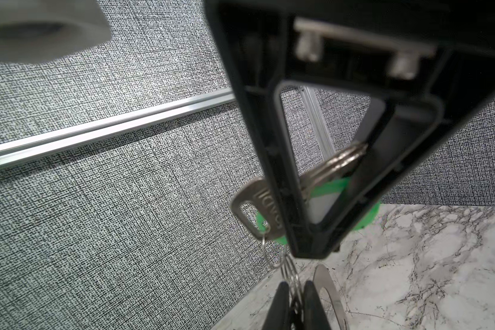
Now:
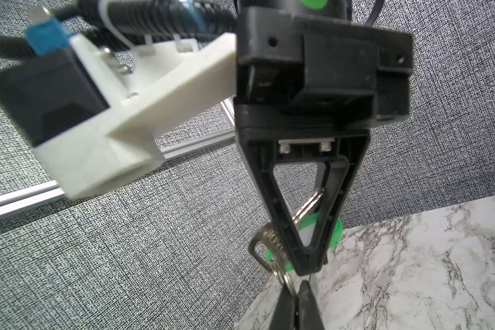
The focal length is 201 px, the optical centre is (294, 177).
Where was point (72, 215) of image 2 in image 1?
[147, 144]
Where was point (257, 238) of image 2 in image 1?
moved
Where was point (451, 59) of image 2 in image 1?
out of view
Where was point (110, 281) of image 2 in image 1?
[176, 205]
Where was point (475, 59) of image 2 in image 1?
out of view
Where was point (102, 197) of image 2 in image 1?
[169, 132]
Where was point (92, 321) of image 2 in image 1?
[163, 234]
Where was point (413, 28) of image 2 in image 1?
out of view
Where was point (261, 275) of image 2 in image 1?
hidden
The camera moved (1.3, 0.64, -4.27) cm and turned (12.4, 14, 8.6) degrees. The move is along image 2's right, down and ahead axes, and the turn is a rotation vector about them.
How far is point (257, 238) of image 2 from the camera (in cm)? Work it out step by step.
Same point in image 1: it moved, so can't triangulate
Depth ~ 11.1 cm
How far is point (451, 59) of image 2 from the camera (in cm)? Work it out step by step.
Same point in image 1: out of view, so can't triangulate
Depth ~ 45.6 cm
